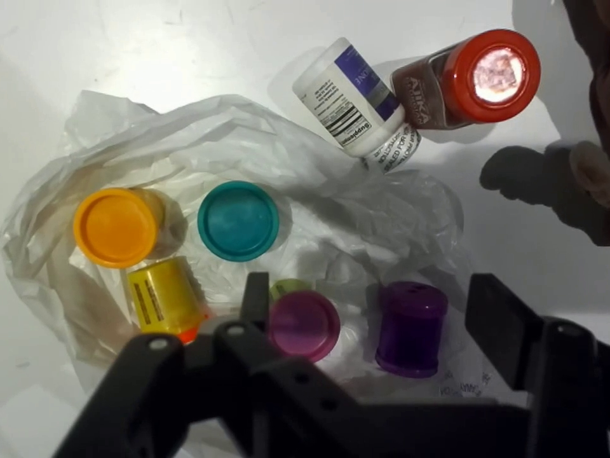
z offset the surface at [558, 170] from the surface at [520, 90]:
12.5 cm
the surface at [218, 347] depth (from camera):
11.4 cm
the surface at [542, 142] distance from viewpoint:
34.9 cm
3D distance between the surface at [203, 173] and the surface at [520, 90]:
20.0 cm
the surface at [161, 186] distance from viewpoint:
32.6 cm
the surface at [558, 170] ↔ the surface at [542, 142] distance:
2.5 cm
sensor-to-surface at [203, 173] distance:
32.4 cm
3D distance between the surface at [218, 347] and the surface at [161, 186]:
23.4 cm
